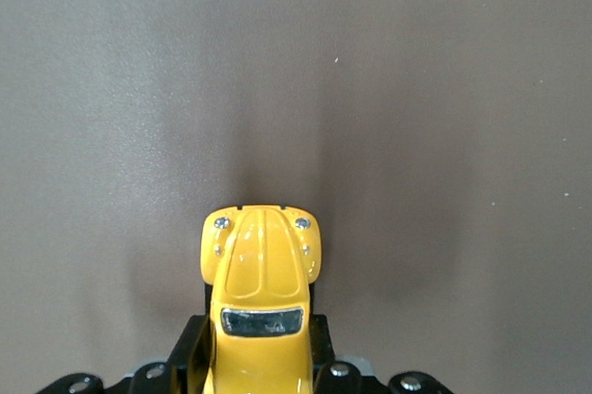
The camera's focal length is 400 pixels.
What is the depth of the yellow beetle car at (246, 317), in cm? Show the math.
Physical span ≈ 3.4 cm
Opposite edges: (209, 317), (308, 317)
Apparent span = 308 - 209 = 99 px
Depth = focal length · physical span / apparent span = 400 · 3.4 / 99 = 13.7 cm
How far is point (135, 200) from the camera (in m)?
0.165
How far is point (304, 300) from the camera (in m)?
0.141
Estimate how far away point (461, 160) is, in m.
0.175
